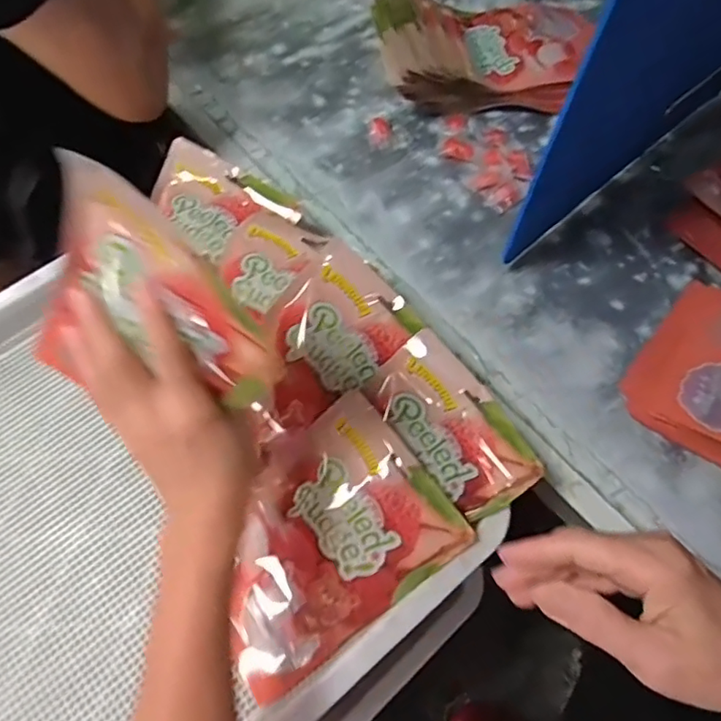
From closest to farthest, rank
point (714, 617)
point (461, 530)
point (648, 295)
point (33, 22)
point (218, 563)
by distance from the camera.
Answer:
point (714, 617) → point (218, 563) → point (461, 530) → point (33, 22) → point (648, 295)

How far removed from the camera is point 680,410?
48.9 cm

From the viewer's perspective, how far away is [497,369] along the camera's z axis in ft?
1.80

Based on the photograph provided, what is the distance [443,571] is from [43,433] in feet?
1.31

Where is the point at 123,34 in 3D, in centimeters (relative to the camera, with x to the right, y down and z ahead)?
(-22.6, -31.1, 54.4)

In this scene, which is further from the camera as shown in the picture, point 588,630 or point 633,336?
point 633,336

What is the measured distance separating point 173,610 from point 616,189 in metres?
0.60

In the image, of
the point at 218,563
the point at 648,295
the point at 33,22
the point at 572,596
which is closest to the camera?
the point at 572,596

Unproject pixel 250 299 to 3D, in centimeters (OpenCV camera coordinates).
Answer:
(-10.2, -5.7, 53.0)

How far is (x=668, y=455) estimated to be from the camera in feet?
1.64

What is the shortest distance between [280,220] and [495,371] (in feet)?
0.86

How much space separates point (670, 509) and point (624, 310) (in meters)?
0.20

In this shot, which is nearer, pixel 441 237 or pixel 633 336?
pixel 633 336

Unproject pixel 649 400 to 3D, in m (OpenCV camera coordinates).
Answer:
(0.263, 0.037, 0.514)

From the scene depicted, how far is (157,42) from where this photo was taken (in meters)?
0.58

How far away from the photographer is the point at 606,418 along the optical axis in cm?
51.0

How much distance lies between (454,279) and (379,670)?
40.1 cm

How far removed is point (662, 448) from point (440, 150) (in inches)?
16.19

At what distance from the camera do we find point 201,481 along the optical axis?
339 millimetres

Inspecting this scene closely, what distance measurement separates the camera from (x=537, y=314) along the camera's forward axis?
1.873 feet

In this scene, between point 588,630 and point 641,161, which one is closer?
point 588,630

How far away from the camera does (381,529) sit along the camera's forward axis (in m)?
0.44

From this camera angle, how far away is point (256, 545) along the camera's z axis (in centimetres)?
46.7
